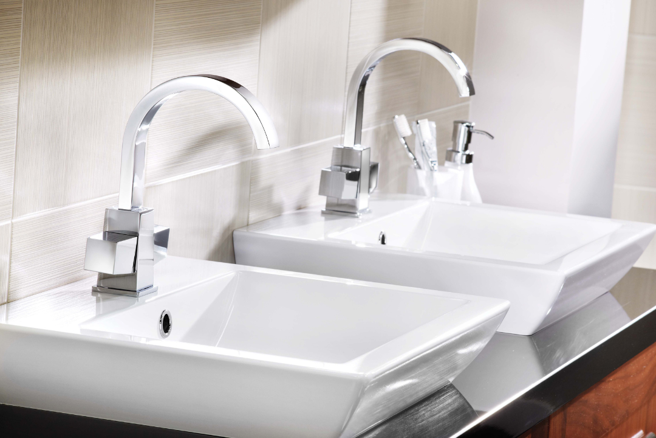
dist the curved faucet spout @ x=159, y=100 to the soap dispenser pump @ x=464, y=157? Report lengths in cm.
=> 108.7
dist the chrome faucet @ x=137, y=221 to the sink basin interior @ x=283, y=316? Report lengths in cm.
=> 24.6
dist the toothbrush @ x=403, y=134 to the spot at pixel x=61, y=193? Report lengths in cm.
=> 91.2
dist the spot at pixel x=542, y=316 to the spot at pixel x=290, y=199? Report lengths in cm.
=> 54.8
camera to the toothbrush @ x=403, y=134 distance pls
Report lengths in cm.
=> 227.2
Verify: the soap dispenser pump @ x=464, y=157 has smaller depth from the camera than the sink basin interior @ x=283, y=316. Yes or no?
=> No
